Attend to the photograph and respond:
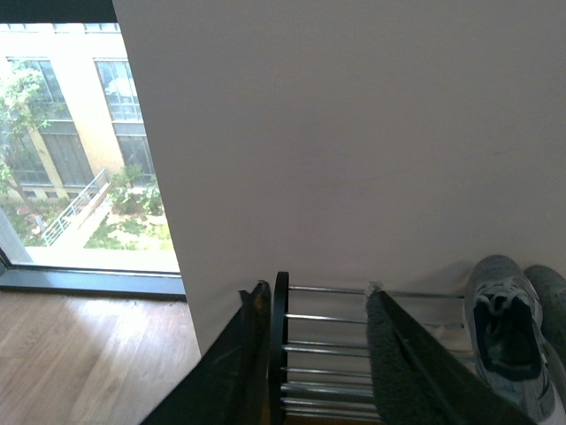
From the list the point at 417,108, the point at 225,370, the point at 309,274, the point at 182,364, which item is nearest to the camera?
the point at 225,370

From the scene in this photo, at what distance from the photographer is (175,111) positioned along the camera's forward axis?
459 millimetres

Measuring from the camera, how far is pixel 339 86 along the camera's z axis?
1.410 feet

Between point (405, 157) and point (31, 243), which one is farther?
point (31, 243)

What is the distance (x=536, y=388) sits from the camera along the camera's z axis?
15.22 inches

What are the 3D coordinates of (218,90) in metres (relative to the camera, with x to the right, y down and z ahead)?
(-0.080, -0.159, 0.443)

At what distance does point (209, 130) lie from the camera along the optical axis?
0.47 m

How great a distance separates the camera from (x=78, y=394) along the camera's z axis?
0.97 metres

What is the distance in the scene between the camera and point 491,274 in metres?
0.53

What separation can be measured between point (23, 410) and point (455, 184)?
46.33 inches

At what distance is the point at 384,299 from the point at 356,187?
0.43 meters

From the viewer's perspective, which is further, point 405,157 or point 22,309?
point 22,309

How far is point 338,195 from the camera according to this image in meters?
0.52

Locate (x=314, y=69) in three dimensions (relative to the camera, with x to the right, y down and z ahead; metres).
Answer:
(0.038, -0.177, 0.420)

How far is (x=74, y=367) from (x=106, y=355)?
89 millimetres

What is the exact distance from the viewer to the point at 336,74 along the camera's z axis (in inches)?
16.60

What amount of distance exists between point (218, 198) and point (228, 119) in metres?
0.13

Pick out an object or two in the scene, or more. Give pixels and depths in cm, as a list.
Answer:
- shoes (504, 327): 45.5 cm
